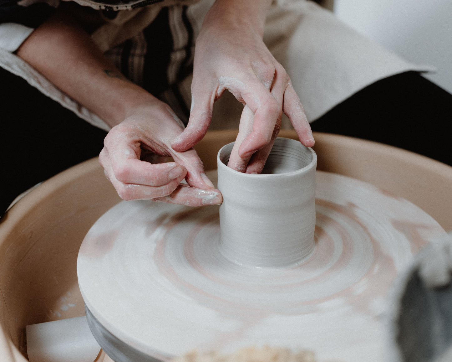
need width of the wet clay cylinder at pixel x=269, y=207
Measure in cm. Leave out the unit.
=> 8.5
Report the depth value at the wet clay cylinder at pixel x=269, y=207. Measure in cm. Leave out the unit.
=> 50.2
